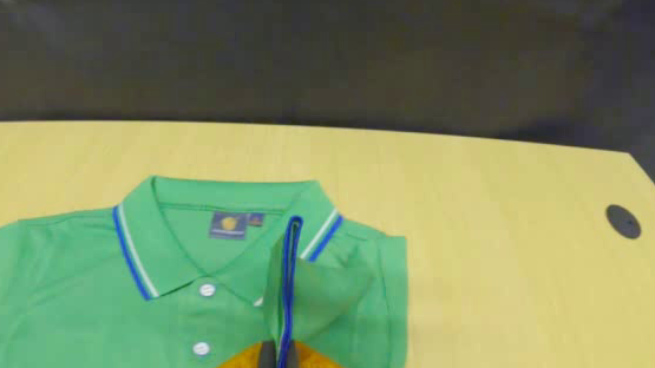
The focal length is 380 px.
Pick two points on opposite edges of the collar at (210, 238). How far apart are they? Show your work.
Physical size ≈ 15.9 cm
Edges: (118, 236), (329, 241)
Size in the image = √((329 − 118)² + (241 − 236)²) = 211 px
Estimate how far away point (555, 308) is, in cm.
22.3
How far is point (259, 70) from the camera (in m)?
0.363
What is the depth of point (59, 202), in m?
0.302
